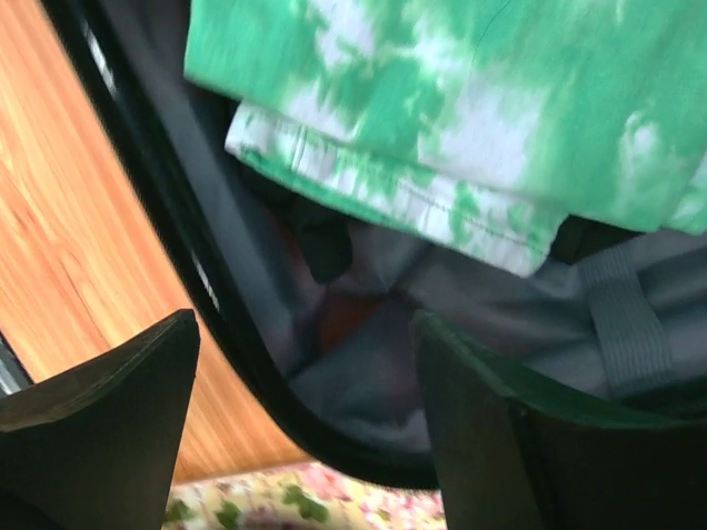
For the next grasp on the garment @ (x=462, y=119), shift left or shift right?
Right.
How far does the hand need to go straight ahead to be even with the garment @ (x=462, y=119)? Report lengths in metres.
0.073 m.
